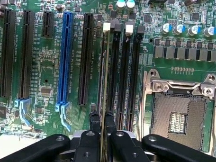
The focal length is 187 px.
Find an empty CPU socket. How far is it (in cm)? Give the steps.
Location: (181, 114)
Endpoints: (151, 106), (214, 113)
Span in pixels = √((214 − 151)² + (113 − 106)²) = 63 px
Real span ≈ 6.2 cm
Depth = focal length × real span / span in pixels = 187 × 6.2 / 63 = 18.4 cm
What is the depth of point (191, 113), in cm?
18.1
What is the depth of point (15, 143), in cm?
19.2
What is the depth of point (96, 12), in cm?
18.8
